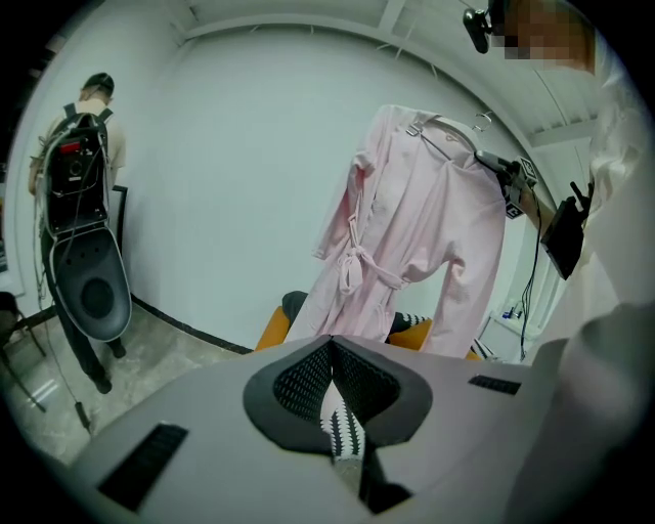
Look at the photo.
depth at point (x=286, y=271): 86.5 centimetres
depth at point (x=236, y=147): 74.1 centimetres
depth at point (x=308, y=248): 85.5 centimetres
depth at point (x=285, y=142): 76.2 centimetres
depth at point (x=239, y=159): 75.4 centimetres
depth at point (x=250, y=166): 76.7 centimetres
